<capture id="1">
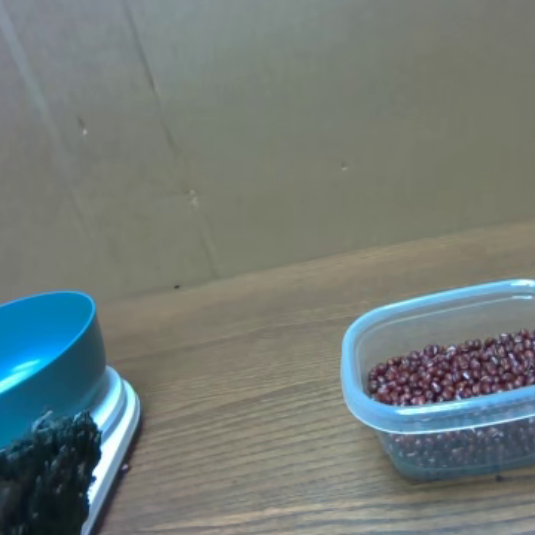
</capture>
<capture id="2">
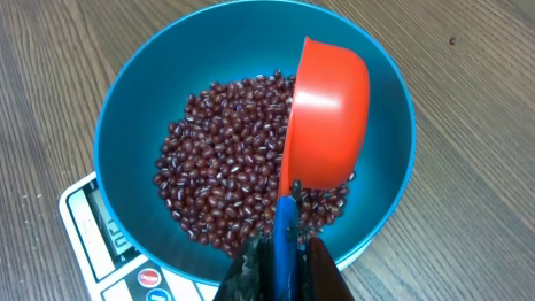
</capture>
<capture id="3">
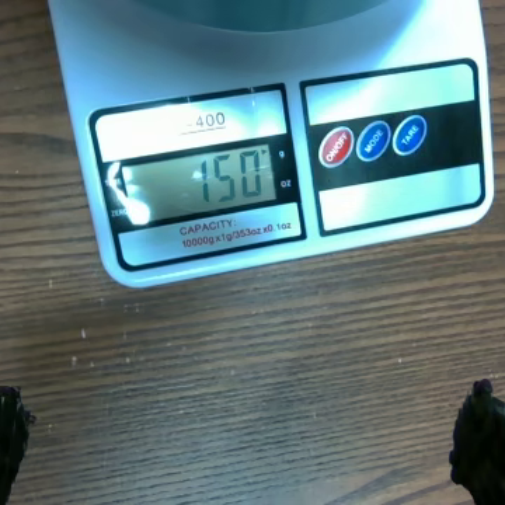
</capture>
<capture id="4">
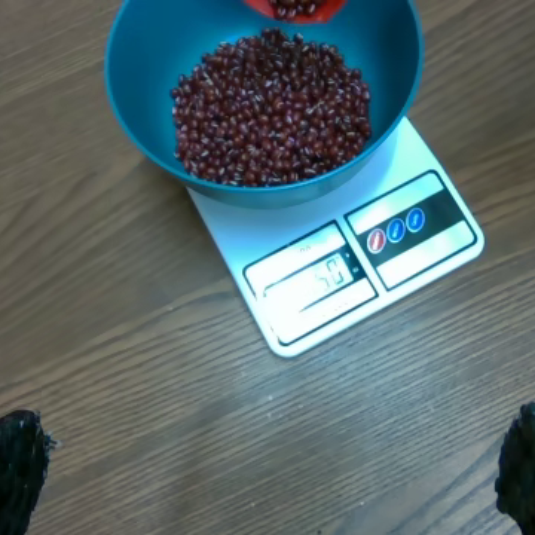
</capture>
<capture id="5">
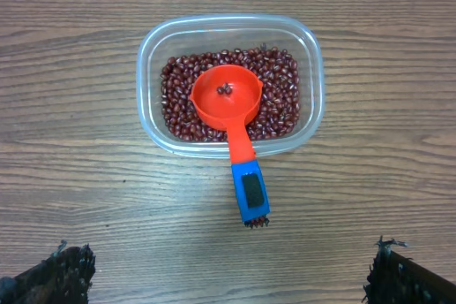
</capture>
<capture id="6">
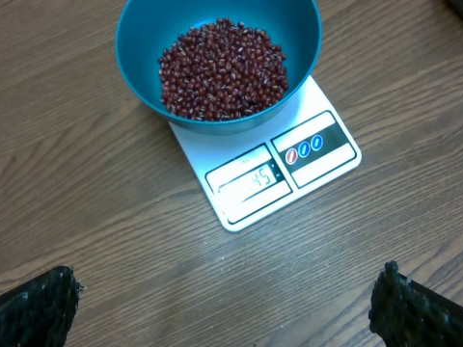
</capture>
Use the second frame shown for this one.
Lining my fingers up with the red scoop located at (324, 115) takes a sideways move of 1.0 cm right.
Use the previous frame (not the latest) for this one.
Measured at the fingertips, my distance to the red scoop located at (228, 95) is 20.0 cm.
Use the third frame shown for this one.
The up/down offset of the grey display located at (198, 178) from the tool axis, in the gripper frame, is 2.5 cm up.
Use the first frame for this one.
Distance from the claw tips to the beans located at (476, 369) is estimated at 23.9 cm.
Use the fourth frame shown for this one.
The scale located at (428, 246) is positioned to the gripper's right.
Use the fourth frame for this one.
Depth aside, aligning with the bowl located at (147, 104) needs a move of 7.9 cm left and 3.4 cm up.
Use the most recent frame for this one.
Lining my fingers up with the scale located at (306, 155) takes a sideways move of 7.5 cm right.
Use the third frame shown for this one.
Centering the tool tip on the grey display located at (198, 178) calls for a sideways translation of 1.7 cm left.
